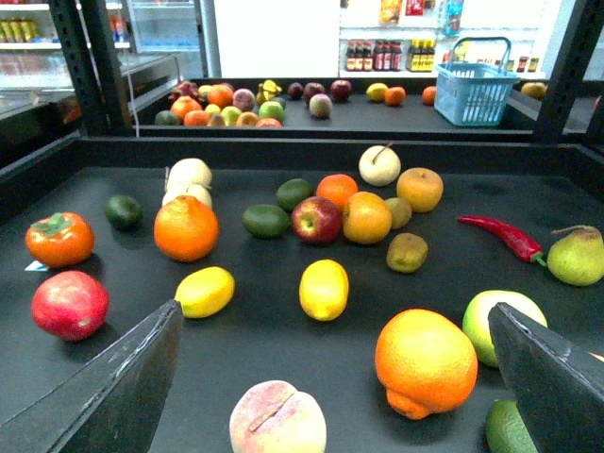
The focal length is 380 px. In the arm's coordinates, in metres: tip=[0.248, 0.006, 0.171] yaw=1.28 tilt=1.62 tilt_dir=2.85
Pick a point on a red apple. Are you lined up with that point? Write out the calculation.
Red apple: pixel (70, 304)
Spot straight below the gripper: below the picture
Error right in the picture ≈ -0.281 m
Error up in the picture ≈ 0.265 m
Picture right, in the arm's axes = (cos(yaw), sin(yaw)) = (cos(1.28), sin(1.28)) = (0.287, 0.958)
Picture up, in the arm's axes = (-sin(yaw), cos(yaw)) = (-0.958, 0.287)
Move = error right * picture right + error up * picture up = -0.281 * (0.287, 0.958) + 0.265 * (-0.958, 0.287) = (-0.335, -0.193) m
Target = tip + move = (0.248, 0.006) + (-0.335, -0.193) = (-0.087, -0.187) m
Distance to move = sqrt((-0.335)^2 + (-0.193)^2) = 0.387 m
Lined up (within 0.02 m)? 0.387 >= 0.02, so no
